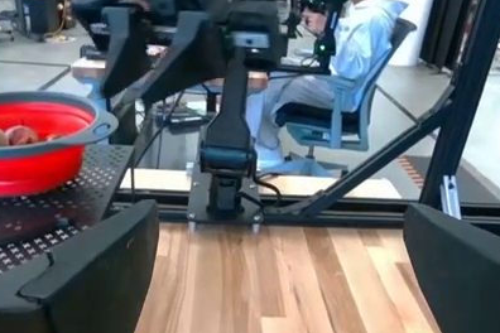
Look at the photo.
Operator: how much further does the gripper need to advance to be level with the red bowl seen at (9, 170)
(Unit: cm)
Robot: 30.7 cm.
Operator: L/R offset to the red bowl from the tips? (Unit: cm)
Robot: Left 26.7 cm.
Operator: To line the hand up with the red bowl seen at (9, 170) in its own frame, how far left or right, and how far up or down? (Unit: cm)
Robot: Left 26.7 cm and down 10.7 cm.
